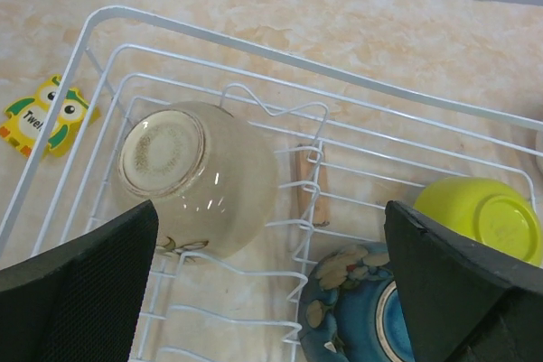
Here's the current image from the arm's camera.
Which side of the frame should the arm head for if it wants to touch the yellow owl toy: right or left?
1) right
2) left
2)
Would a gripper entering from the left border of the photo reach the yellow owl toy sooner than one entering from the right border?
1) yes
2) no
1)
